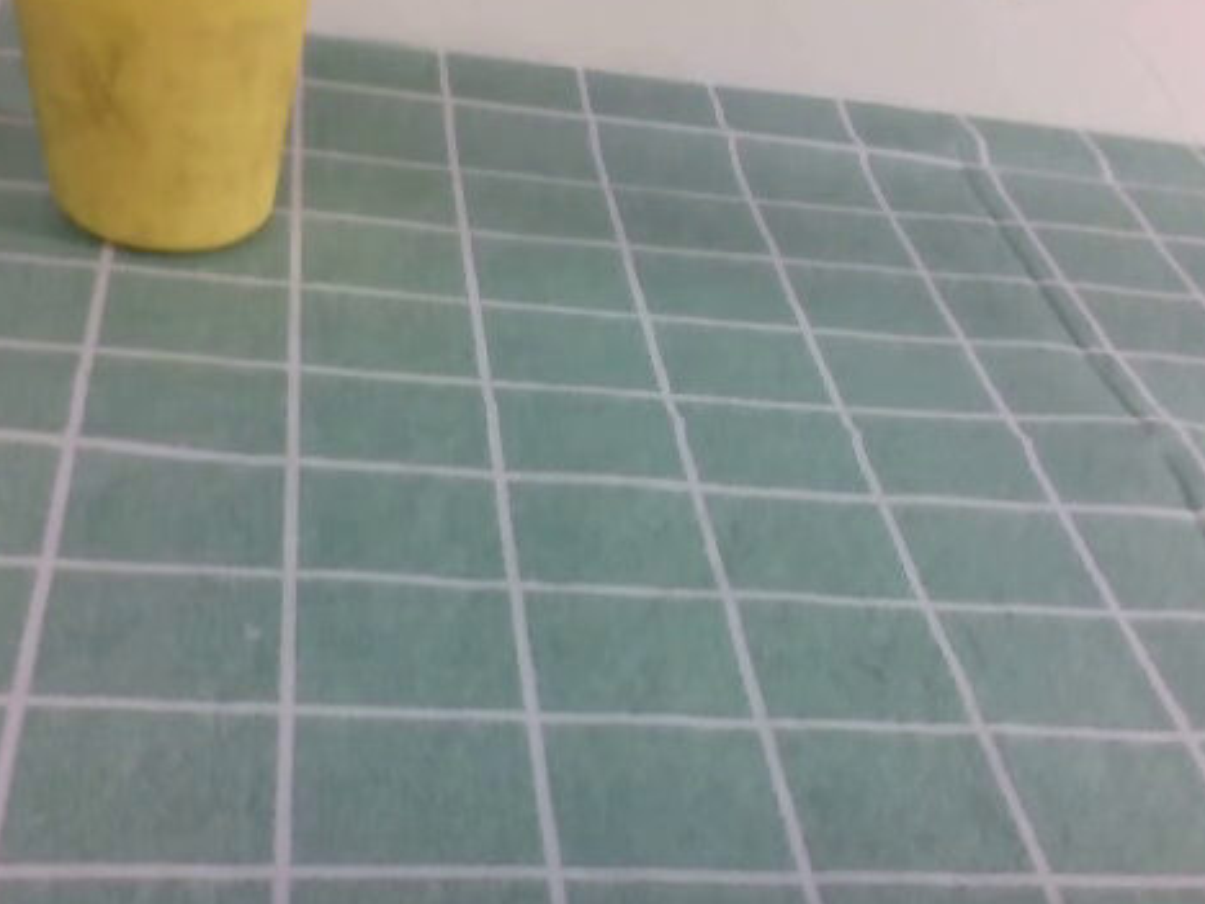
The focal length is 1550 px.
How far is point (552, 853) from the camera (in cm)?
29.3
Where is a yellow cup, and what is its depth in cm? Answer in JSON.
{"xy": [160, 65], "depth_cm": 38.1}
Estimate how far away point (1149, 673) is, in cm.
37.2
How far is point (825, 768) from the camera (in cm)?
32.6
